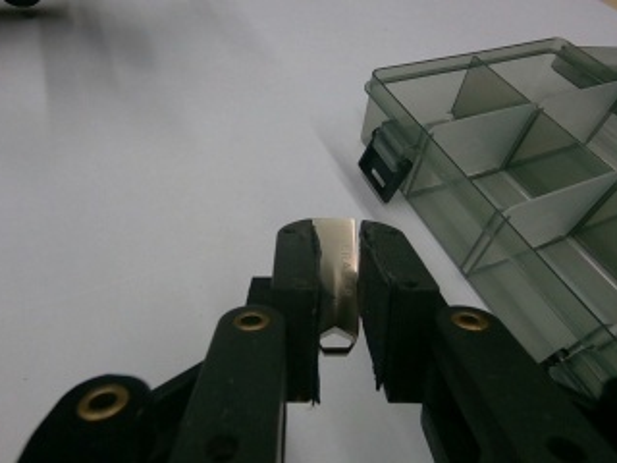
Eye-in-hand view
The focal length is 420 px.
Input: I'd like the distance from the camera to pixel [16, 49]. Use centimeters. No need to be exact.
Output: About 26 centimeters from the camera.
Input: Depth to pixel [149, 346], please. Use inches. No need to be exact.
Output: Its depth is about 6 inches.
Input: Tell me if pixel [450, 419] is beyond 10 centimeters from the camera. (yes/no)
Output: no
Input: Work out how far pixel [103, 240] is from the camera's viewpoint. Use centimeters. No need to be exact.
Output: About 18 centimeters.
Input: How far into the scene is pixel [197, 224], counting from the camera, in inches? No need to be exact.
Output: About 7 inches from the camera.
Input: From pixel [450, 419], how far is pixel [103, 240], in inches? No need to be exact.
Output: I'd say 6 inches.
